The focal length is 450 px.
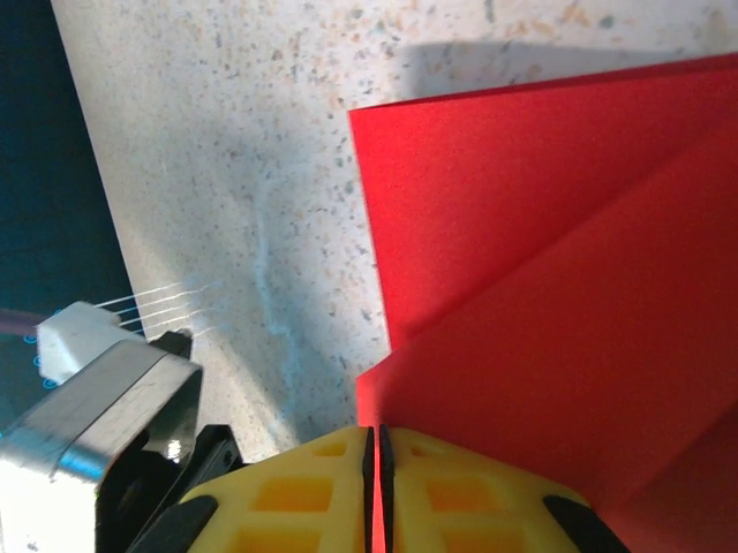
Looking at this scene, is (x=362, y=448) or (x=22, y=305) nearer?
(x=362, y=448)

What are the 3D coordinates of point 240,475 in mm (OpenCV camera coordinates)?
(-20, 30, 69)

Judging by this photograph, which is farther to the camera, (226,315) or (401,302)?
(226,315)

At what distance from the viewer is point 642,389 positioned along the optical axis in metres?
0.06

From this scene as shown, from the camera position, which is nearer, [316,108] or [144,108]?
[316,108]

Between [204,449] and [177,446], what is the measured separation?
50 mm

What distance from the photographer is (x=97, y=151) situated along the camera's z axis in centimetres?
50.2

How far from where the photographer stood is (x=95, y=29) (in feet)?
1.07

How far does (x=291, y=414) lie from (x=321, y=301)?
8.1 cm

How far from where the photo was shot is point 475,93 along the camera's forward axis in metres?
0.07

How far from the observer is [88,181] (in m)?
0.57

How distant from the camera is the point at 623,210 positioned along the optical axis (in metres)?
0.06

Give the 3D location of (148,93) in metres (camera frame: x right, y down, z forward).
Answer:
(-0.125, -0.105, 0.252)

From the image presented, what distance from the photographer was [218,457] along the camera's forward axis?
175 mm

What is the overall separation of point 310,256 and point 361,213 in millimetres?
35

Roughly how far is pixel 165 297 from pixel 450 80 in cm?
37.9

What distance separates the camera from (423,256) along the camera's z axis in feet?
0.28

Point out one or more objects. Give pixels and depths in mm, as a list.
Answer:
- paper [554,300]: 64 mm
